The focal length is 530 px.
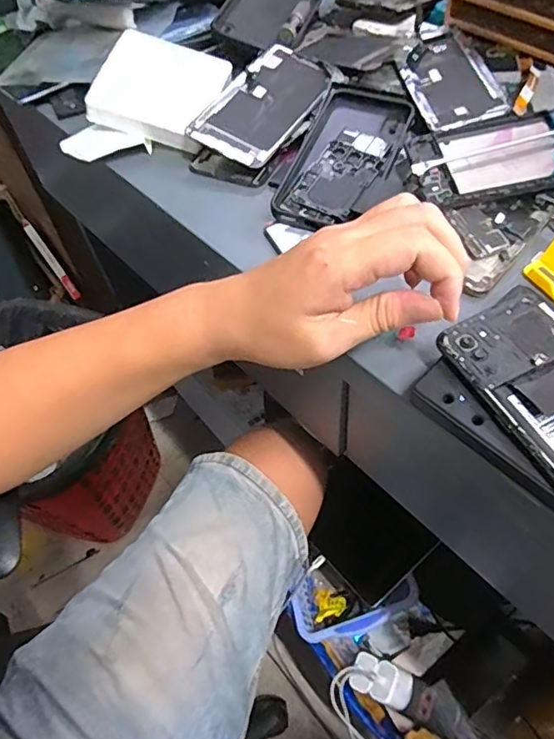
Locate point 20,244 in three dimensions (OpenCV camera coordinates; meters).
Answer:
(-0.571, -0.277, 1.197)

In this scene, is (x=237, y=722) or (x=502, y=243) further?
(x=237, y=722)

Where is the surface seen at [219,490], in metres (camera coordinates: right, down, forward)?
(-0.056, 0.117, 0.514)

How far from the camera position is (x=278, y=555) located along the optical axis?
497 millimetres

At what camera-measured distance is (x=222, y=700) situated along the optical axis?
1.464 feet

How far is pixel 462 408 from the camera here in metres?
0.293

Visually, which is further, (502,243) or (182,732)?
(182,732)

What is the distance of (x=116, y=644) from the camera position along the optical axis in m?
0.432

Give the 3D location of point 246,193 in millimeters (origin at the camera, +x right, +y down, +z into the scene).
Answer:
(-25, -143, 439)

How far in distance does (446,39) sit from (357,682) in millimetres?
698

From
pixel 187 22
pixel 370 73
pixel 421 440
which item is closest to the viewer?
pixel 370 73

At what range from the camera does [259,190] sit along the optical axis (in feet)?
1.433

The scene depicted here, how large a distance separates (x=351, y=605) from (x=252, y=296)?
0.562 metres

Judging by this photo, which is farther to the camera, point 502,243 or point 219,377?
point 219,377

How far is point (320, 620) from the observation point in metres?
0.708

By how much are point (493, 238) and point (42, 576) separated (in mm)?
1001

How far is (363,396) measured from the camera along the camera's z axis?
72.7 cm

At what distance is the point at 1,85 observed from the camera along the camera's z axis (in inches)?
21.07

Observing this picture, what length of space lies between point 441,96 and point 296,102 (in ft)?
0.400

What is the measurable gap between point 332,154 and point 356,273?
184 mm

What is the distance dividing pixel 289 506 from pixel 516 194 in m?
0.332

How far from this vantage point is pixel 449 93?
44.4 centimetres

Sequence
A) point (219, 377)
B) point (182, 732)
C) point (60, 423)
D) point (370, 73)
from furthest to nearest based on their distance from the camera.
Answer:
point (219, 377)
point (370, 73)
point (182, 732)
point (60, 423)
